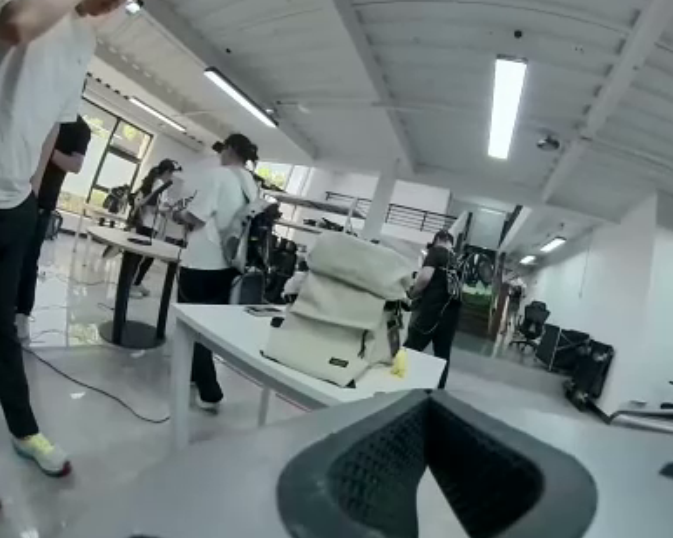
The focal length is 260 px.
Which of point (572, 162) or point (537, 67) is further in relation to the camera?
point (572, 162)

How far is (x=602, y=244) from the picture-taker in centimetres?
267.3

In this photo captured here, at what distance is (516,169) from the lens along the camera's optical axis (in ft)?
9.207

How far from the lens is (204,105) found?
385.6 centimetres

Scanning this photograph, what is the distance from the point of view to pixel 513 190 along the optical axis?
3154mm

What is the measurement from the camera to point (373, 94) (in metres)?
2.324

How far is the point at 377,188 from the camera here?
4.054 meters

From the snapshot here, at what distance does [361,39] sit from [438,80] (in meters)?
0.787

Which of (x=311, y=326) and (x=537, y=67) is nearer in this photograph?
(x=311, y=326)

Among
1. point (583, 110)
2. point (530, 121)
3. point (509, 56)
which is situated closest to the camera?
point (509, 56)

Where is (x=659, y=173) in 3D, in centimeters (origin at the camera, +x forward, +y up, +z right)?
(130.1, 107.8, 327.9)

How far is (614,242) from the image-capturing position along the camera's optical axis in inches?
93.38

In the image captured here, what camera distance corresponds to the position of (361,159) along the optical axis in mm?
4179

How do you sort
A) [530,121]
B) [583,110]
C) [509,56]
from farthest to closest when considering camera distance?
1. [530,121]
2. [583,110]
3. [509,56]

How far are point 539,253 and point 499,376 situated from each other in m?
2.436

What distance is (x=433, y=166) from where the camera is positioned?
146.48 inches

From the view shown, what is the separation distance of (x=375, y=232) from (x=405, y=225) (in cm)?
71.7

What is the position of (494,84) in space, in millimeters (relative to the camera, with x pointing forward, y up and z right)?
(1310, 1266, 959)

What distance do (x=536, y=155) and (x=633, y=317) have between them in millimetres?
2356

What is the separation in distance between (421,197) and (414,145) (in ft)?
3.856

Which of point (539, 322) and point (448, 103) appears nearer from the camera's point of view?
point (448, 103)

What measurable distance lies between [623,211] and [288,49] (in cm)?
476.7

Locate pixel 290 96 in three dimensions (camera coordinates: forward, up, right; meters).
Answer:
(3.144, 2.177, -0.702)
